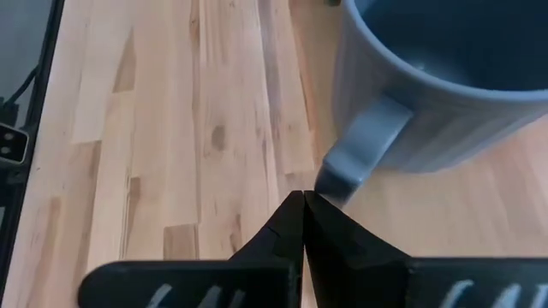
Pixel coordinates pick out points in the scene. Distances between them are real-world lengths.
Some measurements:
measured distance the spot at pixel [110, 154] to the spot at pixel [92, 126] - 52mm
depth of the spot at pixel [259, 242] - 65mm
viewer distance to the spot at pixel [222, 57] - 372mm
depth of the spot at pixel [106, 30] - 413mm
